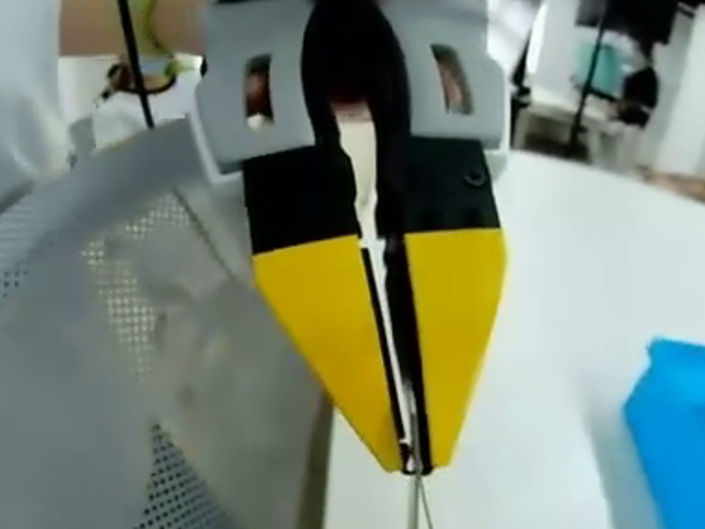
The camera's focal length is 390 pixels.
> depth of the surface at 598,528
Roughly 128 mm.
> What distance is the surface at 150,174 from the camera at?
Looks like 188 mm.
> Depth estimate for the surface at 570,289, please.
Maybe 300 mm.
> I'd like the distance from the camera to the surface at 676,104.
Somewhere near 2732 mm.
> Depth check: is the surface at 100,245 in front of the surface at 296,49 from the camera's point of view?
Nope.
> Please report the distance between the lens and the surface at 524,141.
2369 mm or so.
